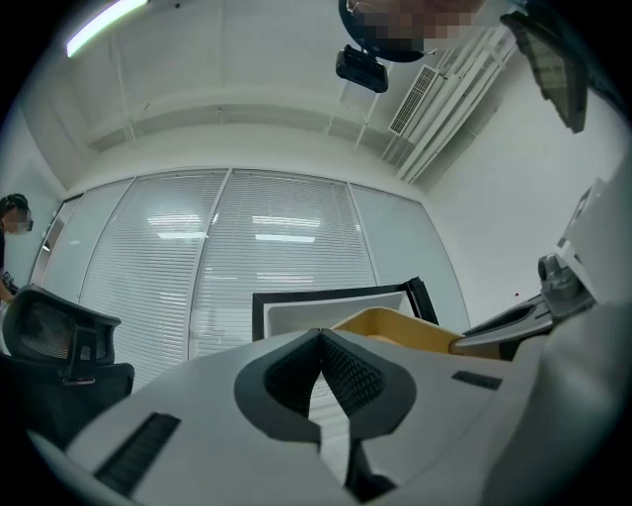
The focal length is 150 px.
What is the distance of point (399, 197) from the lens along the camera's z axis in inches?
62.79

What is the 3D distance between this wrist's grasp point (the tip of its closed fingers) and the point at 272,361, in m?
0.06

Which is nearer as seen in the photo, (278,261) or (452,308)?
(278,261)

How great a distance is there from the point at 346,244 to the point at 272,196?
2.240 feet

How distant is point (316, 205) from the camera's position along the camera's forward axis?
1.17 m

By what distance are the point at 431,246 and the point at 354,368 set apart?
1747 mm

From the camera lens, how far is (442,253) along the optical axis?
1387mm

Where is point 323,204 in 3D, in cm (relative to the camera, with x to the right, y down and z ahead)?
(3.6, -42.0, 119.2)

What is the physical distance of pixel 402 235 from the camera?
50.85 inches

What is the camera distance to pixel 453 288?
1.21 metres

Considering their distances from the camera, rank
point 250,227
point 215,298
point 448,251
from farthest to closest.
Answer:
point 448,251 → point 250,227 → point 215,298

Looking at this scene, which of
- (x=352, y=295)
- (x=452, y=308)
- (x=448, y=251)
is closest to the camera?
(x=352, y=295)

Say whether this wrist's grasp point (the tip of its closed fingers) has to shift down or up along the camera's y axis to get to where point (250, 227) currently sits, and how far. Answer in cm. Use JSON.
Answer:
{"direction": "up", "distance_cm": 23.4}

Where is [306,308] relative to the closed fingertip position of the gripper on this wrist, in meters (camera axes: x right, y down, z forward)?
(-0.035, 0.066, 0.210)

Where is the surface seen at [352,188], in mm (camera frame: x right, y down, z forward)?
(328, -666, 1397)

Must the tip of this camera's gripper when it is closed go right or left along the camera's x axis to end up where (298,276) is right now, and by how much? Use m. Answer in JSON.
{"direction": "left", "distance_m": 0.128}

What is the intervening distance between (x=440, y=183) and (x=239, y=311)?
102.04 inches

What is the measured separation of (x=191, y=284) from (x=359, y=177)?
176.4cm

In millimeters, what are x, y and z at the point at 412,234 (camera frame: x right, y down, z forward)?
(929, -204, 1345)

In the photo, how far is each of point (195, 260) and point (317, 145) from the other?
5.892ft

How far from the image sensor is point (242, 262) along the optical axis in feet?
2.68

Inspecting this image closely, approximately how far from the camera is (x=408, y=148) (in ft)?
5.58

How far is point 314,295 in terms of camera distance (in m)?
0.33

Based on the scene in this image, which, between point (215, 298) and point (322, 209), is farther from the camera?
point (322, 209)

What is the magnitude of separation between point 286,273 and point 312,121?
2.15 meters

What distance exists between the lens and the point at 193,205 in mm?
886

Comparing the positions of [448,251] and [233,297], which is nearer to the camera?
[233,297]
